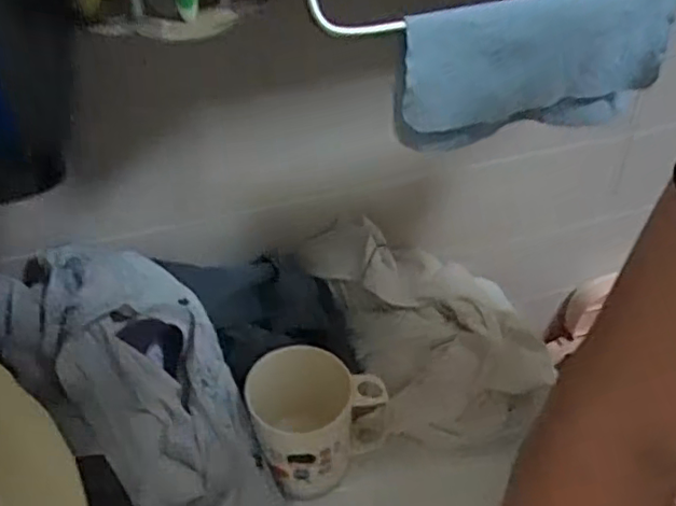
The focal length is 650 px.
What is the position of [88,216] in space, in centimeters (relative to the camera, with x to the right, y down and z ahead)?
(-19.8, -2.9, 50.5)

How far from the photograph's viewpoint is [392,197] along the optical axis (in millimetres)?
588

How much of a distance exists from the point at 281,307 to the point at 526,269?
29.0cm

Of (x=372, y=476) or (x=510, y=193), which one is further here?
(x=510, y=193)

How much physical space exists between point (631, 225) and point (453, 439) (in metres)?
0.299

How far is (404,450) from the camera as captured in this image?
0.556 meters

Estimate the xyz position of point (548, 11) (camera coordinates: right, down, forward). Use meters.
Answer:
(0.114, -0.132, 0.362)

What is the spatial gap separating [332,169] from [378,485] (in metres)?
0.271

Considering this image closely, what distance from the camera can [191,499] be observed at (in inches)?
17.45

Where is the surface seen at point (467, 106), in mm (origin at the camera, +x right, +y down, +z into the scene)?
(75, -85, 382)

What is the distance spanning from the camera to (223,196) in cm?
53.4

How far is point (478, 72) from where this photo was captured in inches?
14.61

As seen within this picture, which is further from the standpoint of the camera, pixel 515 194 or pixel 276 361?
pixel 515 194

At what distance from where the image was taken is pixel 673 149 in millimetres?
630

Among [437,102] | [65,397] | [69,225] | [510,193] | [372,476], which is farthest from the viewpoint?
[510,193]

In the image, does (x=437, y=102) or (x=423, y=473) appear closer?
(x=437, y=102)

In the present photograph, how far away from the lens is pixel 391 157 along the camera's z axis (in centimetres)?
55.8

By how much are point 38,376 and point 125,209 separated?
14.5cm

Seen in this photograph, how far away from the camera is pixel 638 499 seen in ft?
1.066

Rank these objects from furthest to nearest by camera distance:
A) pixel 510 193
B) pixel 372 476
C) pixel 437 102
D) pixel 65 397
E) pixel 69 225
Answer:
pixel 510 193, pixel 372 476, pixel 69 225, pixel 65 397, pixel 437 102

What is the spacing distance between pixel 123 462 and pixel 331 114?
294 millimetres

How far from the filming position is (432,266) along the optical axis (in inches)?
24.75

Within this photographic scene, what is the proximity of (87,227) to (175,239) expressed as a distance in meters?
0.072
